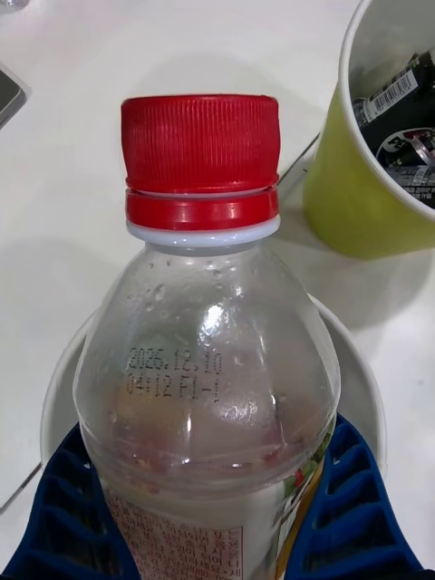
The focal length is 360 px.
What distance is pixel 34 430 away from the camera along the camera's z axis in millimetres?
439

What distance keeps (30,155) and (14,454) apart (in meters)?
0.383

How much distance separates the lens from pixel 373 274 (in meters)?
0.446

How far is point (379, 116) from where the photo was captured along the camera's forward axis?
0.303m

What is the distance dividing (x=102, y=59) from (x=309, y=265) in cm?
39.0

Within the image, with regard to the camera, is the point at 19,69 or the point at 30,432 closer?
the point at 30,432

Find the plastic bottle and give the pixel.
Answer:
[204, 362]

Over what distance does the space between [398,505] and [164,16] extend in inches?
27.20

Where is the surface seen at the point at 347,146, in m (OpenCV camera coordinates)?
(0.089, -0.099, 0.241)

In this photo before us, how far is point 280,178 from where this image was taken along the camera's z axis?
0.455 m

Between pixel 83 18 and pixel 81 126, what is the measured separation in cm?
15.4

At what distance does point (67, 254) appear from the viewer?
0.454 metres

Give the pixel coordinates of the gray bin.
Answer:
(359, 381)

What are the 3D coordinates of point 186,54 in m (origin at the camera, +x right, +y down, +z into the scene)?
(-0.040, -0.316, 0.471)

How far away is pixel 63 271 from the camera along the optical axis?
1.486ft

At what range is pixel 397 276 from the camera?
445 mm

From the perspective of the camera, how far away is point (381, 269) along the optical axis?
446 millimetres
